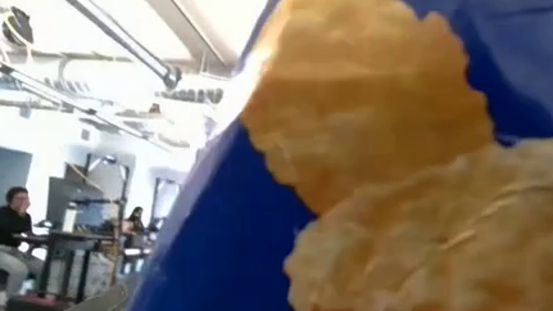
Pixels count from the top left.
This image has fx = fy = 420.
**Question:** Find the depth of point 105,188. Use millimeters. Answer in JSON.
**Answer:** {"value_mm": 4546}

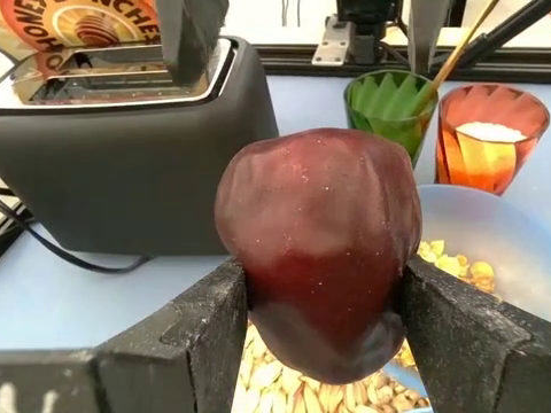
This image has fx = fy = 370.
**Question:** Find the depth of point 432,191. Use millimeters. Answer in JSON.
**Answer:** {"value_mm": 308}

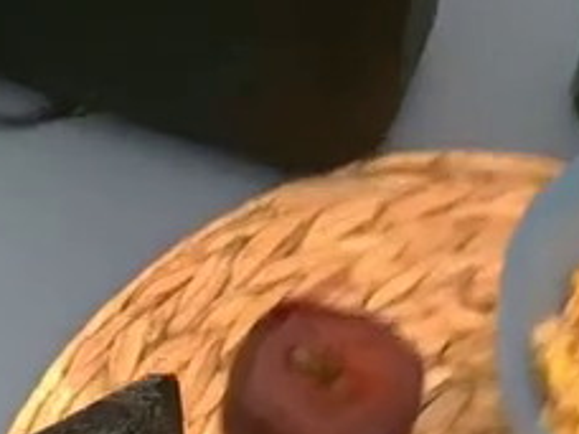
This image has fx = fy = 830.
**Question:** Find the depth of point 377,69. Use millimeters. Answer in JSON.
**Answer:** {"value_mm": 323}

